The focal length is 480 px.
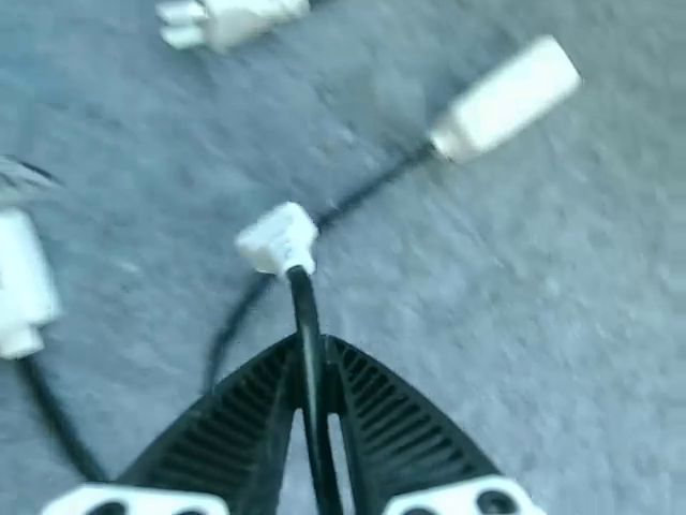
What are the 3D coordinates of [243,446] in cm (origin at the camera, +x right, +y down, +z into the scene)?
(-2.0, 3.4, 8.9)

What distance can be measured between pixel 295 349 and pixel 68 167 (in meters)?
0.113

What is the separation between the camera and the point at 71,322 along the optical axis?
0.164 meters

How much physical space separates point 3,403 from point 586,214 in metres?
0.227

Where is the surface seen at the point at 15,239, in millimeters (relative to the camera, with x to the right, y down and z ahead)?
(-105, -6, 150)

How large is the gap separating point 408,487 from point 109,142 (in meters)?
0.155

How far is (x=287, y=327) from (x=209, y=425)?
0.086 m

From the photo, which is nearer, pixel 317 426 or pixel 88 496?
pixel 88 496

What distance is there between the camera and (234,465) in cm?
8.4

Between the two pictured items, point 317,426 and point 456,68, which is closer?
point 317,426

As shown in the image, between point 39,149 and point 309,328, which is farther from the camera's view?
point 39,149

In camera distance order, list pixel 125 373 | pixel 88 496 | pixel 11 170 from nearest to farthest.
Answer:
pixel 88 496, pixel 11 170, pixel 125 373

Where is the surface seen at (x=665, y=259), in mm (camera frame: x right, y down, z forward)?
(132, 0, 206)

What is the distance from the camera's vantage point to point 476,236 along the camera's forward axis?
0.193 metres

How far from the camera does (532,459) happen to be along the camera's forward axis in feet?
0.616

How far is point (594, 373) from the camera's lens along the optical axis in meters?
0.196

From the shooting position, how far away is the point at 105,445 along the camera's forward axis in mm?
163

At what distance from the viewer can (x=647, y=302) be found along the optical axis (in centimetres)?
20.3

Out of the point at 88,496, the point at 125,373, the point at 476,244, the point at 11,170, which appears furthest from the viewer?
the point at 476,244

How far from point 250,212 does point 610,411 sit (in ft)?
0.533

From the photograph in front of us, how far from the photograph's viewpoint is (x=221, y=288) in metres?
0.174

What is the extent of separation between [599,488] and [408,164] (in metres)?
0.149

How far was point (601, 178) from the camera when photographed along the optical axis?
0.673 ft
